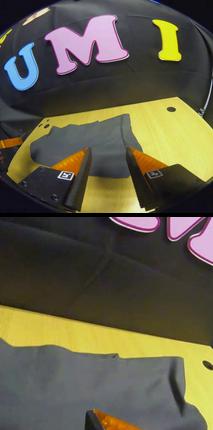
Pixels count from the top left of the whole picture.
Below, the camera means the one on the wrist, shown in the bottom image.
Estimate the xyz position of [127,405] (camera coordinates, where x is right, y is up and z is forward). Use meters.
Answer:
(0.048, -0.174, 0.391)

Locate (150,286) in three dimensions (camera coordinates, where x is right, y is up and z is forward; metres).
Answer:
(0.118, 0.104, 0.545)

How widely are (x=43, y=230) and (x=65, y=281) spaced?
0.152m

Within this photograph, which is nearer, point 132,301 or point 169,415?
point 169,415

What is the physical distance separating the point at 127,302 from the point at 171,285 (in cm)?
12.8

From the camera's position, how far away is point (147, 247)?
45.5 cm

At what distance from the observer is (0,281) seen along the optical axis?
46.5cm

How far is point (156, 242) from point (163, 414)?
40.4cm

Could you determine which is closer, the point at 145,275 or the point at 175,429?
the point at 175,429

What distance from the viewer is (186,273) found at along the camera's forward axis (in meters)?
0.529

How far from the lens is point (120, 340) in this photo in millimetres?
620

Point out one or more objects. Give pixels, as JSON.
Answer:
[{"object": "grey garment", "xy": [60, 401]}]

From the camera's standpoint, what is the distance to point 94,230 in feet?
1.328

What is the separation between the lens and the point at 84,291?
533mm

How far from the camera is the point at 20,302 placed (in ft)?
1.745

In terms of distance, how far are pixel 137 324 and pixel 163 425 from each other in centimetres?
35.5

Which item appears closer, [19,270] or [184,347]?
[19,270]

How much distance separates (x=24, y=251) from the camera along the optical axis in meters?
0.411
